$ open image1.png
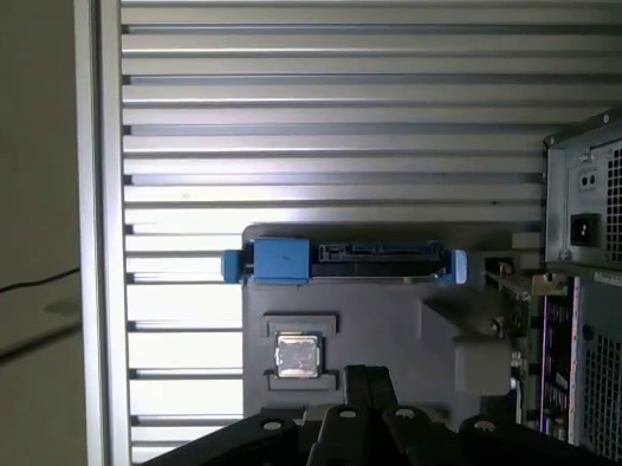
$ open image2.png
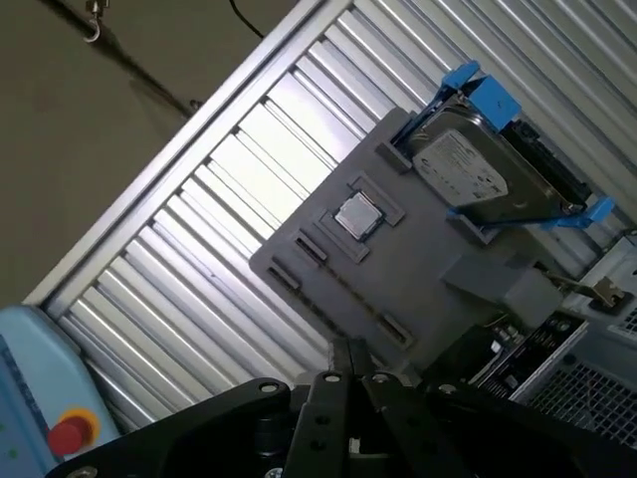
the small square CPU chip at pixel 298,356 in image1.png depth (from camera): 35.8 cm
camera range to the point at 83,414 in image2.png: 34.6 cm
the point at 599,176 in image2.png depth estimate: 37.6 cm
